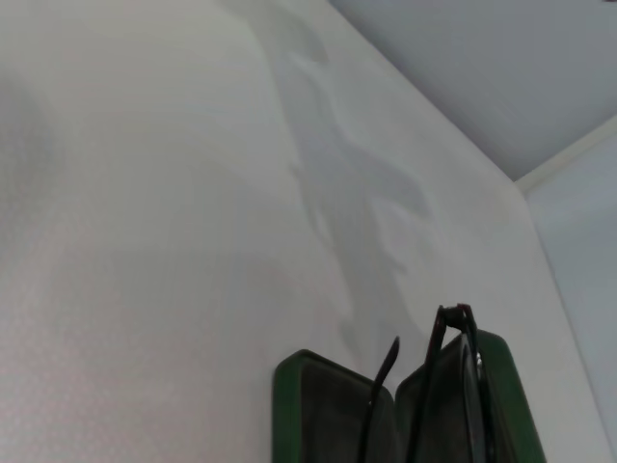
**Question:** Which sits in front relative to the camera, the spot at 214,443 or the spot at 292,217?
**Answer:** The spot at 214,443.

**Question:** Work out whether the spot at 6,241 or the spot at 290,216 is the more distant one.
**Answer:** The spot at 290,216.

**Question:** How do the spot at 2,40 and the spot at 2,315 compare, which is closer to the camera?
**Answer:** The spot at 2,315.

